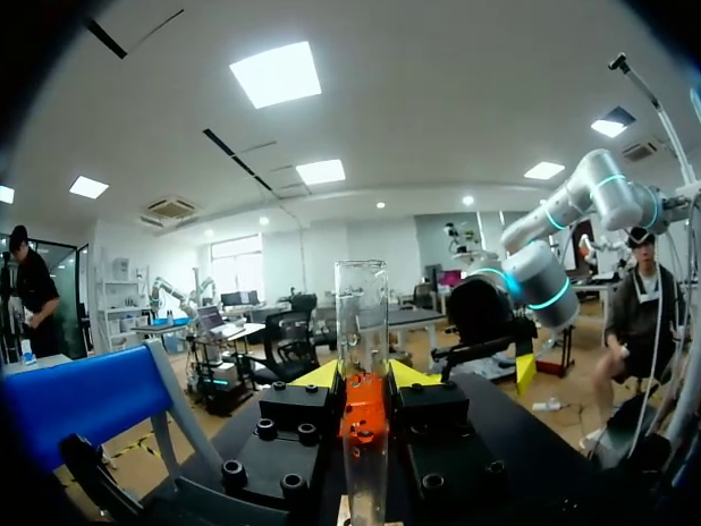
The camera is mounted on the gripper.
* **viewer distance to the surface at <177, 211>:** 3335 mm
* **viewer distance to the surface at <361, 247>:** 5373 mm
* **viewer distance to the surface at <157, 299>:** 2034 mm
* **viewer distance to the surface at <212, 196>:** 3232 mm
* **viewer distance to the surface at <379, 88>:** 1678 mm
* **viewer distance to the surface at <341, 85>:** 1611 mm
